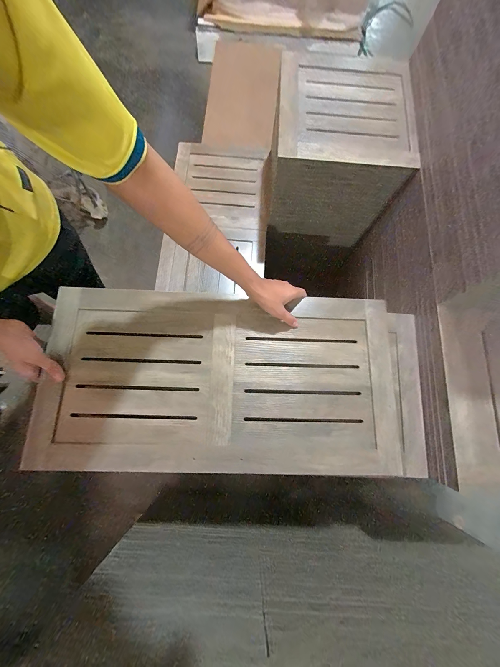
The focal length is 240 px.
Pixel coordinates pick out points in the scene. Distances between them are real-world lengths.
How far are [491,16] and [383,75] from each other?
30.2 centimetres

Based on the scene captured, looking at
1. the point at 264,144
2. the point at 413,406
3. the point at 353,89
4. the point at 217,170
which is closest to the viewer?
the point at 413,406

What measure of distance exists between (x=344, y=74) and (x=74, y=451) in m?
1.28

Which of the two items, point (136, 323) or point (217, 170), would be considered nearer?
point (136, 323)

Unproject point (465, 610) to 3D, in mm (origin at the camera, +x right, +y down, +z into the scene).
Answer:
(581, 745, 642)

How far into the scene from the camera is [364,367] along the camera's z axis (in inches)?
21.90

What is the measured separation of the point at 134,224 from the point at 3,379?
1.08 meters

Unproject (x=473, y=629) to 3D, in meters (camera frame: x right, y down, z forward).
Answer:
(0.550, 0.729, 0.589)

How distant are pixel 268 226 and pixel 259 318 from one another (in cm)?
59.1

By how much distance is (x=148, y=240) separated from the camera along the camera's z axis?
1554 millimetres

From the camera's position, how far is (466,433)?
509 mm

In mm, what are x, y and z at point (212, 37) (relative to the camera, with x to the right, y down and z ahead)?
(-244, -1925, 1609)

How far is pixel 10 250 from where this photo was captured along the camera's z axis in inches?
19.16

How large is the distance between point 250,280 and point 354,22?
2.42m

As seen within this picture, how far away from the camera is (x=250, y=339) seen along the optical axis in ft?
1.85

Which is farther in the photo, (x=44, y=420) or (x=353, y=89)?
(x=353, y=89)

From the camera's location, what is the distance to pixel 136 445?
49.2 centimetres

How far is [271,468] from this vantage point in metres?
0.49

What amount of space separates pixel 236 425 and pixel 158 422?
0.16 meters

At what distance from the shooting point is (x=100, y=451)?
493mm

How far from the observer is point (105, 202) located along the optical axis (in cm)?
142.2

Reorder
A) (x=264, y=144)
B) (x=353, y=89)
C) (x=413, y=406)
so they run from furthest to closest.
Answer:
(x=264, y=144) → (x=353, y=89) → (x=413, y=406)
